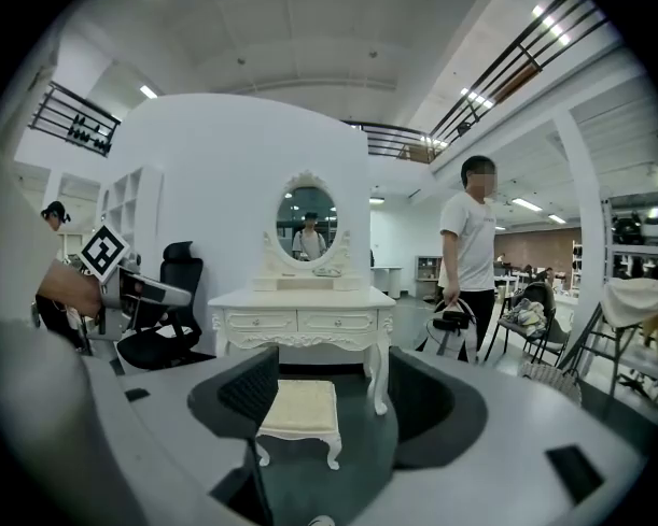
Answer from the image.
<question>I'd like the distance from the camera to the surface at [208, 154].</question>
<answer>Depth: 109.5 cm.</answer>
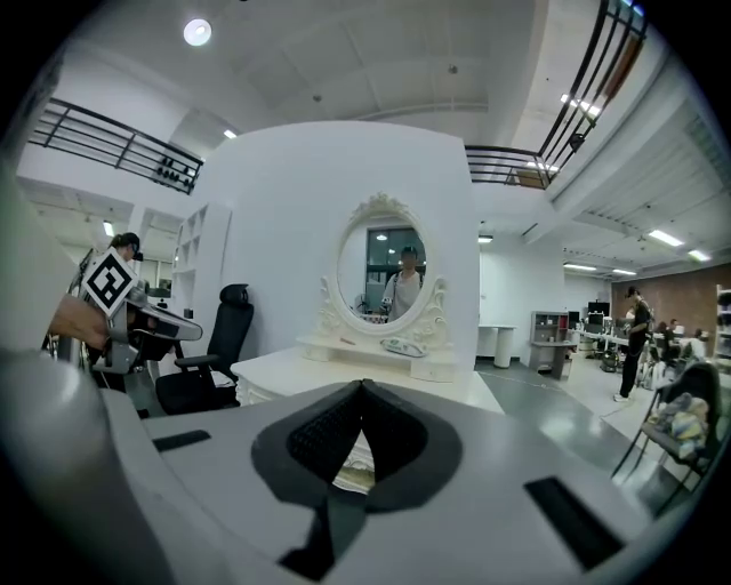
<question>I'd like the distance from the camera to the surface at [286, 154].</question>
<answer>Depth: 109.9 cm.</answer>
